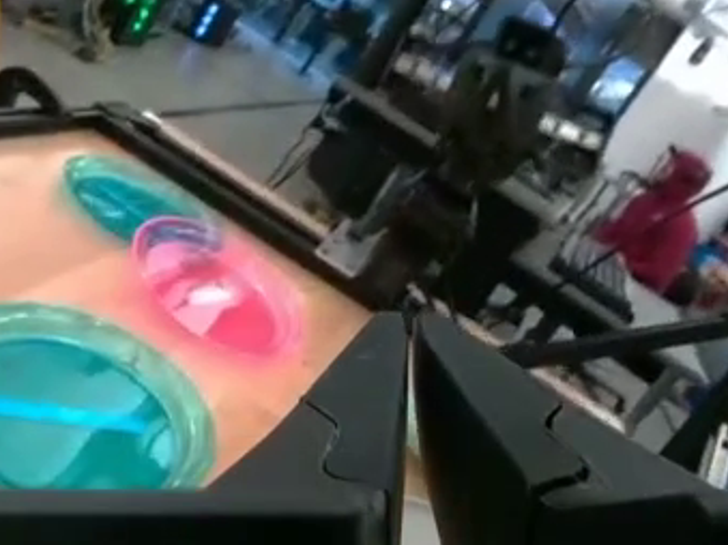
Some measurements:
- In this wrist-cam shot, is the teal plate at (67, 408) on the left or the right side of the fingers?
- Going by the photo, left.
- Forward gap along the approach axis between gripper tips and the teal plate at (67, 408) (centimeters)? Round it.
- Close to 22 centimeters.
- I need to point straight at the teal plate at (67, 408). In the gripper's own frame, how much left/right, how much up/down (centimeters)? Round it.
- It's 16 centimeters left and 16 centimeters down.
